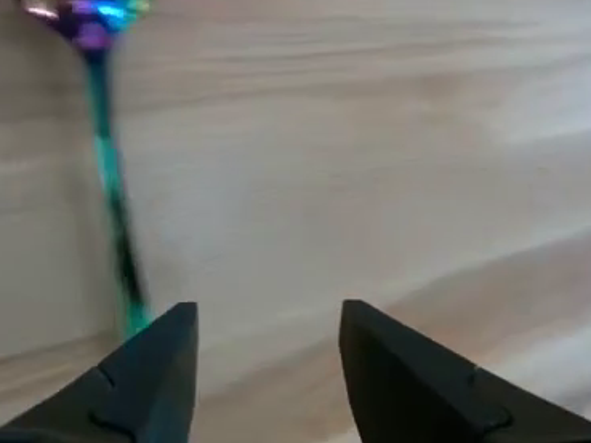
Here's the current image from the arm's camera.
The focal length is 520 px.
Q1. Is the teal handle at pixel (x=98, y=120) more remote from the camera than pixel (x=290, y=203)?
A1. no

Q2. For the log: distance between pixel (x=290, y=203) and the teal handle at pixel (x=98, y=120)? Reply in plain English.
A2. roughly 2.4 inches

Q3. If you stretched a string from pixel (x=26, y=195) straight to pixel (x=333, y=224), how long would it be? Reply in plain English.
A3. Looks like 3.5 inches.

